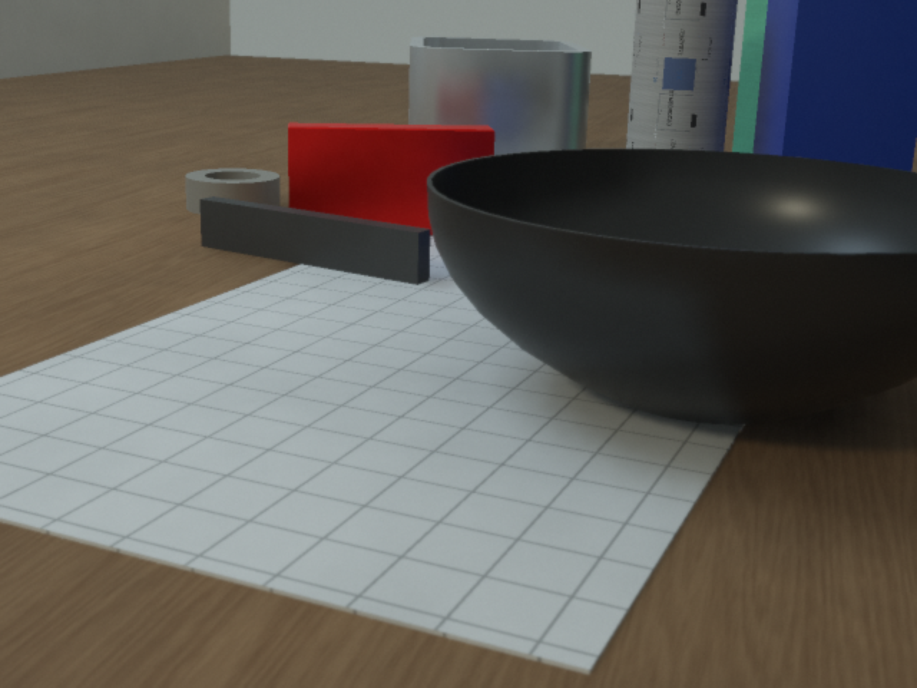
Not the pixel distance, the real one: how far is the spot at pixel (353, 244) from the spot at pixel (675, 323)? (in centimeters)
26.1cm.
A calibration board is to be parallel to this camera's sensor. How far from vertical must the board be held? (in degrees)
17 deg.
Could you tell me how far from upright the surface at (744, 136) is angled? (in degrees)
0 deg.
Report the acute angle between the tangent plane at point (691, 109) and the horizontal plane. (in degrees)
90 deg.
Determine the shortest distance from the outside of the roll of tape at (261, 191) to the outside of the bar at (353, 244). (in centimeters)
7.5cm.
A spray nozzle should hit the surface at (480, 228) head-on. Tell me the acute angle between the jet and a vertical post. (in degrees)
87 deg.
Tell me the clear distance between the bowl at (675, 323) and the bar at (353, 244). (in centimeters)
7.9cm.
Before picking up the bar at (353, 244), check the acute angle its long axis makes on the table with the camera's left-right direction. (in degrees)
31 deg.
